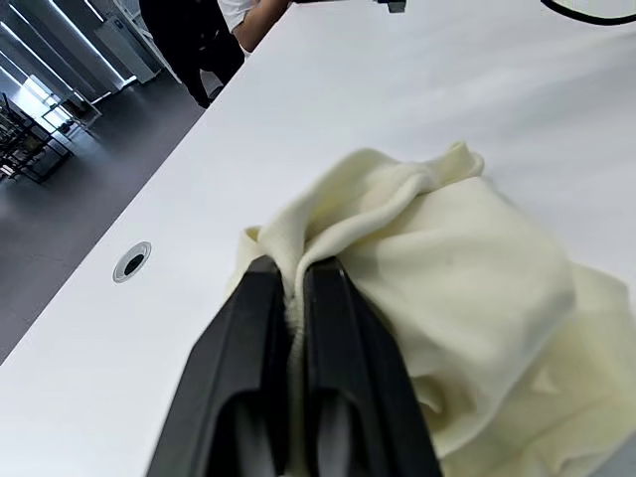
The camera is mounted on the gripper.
[INFO] the cream fabric at (437, 258) to the point at (604, 312) dist: 9.8 cm.
[INFO] the cream fabric at (437, 258) depth value: 9.4 cm.
[INFO] the point at (144, 259) camera depth: 40.6 cm.
[INFO] farther object (the point at (459, 397) | the point at (548, 424)): The point at (548, 424).
[INFO] direct distance the point at (335, 236)–the point at (268, 286): 2.7 cm.
[INFO] viewer distance to the point at (604, 312): 13.0 cm.
[INFO] the point at (268, 286) depth estimate: 7.0 cm.
